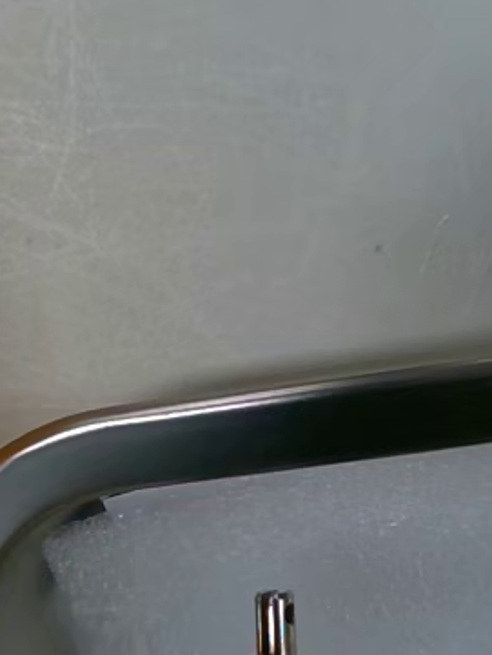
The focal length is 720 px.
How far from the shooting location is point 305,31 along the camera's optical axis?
0.374 ft

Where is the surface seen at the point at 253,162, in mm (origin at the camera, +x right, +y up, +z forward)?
(1, 27, 118)

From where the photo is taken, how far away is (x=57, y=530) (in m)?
0.131

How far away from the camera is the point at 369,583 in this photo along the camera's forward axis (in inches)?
5.10

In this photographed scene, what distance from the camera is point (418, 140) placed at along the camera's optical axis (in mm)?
116

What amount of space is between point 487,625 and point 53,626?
8.1 cm

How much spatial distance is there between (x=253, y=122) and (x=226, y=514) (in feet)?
0.224

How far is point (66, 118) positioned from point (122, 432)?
55 millimetres

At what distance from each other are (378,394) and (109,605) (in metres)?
0.074

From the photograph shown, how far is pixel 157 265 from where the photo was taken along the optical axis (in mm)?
122

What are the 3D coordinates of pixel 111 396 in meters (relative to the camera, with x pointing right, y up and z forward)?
(-0.024, -0.012, 0.127)

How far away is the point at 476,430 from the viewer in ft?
0.307

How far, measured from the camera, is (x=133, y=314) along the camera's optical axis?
0.407ft

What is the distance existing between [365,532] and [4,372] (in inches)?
2.79

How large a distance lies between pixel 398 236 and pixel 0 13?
73 mm

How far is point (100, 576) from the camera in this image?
5.23 inches

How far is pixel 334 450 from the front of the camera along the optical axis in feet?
0.311

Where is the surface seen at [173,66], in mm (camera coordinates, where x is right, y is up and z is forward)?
(-11, 41, 116)
